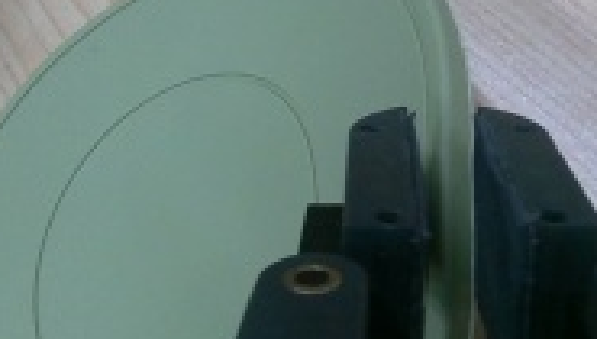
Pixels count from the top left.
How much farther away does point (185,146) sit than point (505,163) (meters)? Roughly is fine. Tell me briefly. 0.08 meters behind.
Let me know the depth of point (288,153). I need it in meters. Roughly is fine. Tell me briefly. The depth is 0.15 meters.
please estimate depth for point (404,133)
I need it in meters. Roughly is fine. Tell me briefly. 0.10 meters.
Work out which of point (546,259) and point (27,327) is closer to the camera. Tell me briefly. Closer: point (546,259)
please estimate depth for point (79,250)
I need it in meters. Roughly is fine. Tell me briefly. Roughly 0.17 meters.
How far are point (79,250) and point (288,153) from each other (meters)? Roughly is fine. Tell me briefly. Around 0.06 meters, point to point.
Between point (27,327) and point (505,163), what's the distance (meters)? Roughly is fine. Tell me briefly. About 0.13 meters.
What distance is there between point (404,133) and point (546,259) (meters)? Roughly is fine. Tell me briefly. Just about 0.03 meters.
